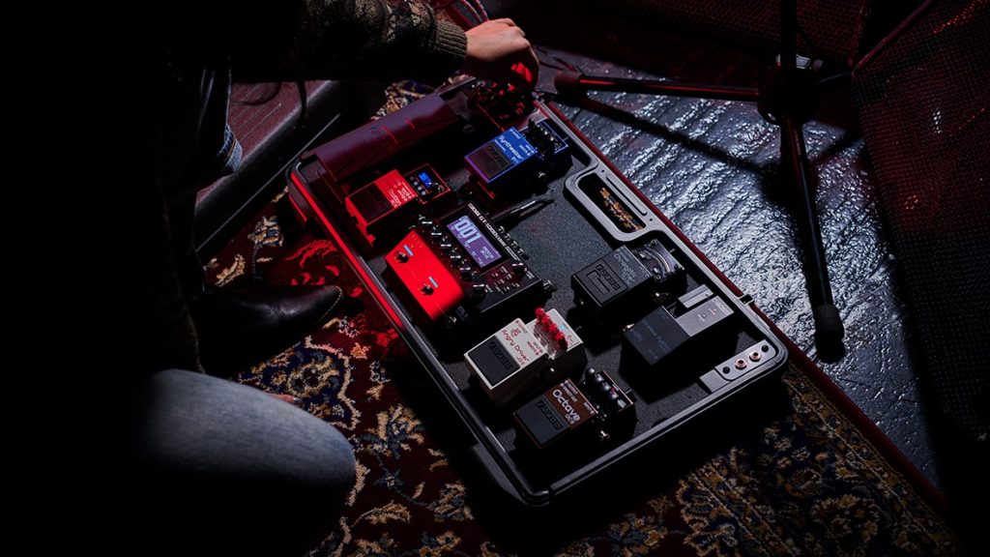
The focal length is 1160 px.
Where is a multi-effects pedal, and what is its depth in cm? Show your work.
Position in the image: (464, 269)
Edges: (393, 249), (543, 292)
Span in the image = √((543 - 393)² + (292 - 249)²) = 156 px
Real span ≈ 22.8 cm
Distance from the camera = focal length · real span / span in the image = 1160 · 22.8 / 156 = 169.5 cm
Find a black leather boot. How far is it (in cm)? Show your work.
Position in the image: (255, 323)
Edges: (200, 339), (340, 297)
Span in the image = √((340 - 200)² + (339 - 297)²) = 146 px
Real span ≈ 22.4 cm
Distance from the camera = focal length · real span / span in the image = 1160 · 22.4 / 146 = 178.0 cm
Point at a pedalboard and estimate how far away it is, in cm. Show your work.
Position in the image: (530, 282)
Edges: (352, 131), (692, 418)
Span in the image = √((692 - 352)² + (418 - 131)²) = 445 px
Real span ≈ 64.9 cm
Distance from the camera = focal length · real span / span in the image = 1160 · 64.9 / 445 = 169.2 cm
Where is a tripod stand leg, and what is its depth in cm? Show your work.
Position in the image: (811, 241)
Edges: (787, 116), (832, 358)
Span in the image = √((832 - 787)² + (358 - 116)²) = 246 px
Real span ≈ 37.8 cm
Distance from the camera = focal length · real span / span in the image = 1160 · 37.8 / 246 = 178.2 cm
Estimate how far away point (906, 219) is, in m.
1.823
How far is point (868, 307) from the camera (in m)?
1.807
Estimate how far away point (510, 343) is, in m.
1.600
